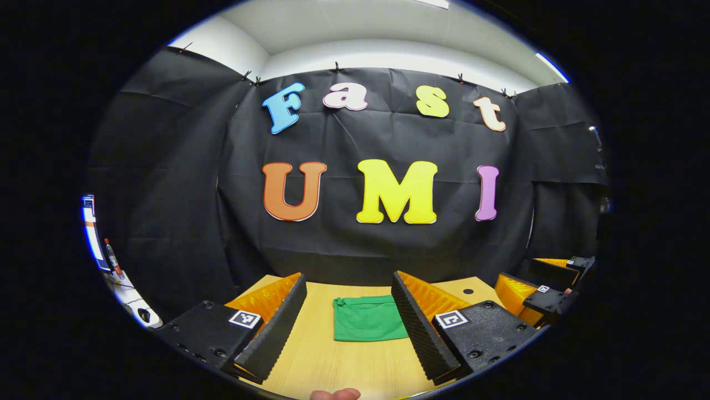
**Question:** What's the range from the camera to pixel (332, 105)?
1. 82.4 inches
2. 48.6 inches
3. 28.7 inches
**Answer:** 3

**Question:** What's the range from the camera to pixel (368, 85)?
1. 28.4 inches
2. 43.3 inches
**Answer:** 1

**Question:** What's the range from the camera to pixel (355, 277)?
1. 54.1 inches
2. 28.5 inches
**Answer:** 2

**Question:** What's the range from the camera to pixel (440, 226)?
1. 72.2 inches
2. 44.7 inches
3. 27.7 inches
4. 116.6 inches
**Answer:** 3

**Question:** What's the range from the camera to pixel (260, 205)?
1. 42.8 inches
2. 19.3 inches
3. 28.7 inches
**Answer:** 3

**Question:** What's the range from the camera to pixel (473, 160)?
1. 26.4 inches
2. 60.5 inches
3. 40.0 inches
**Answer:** 1

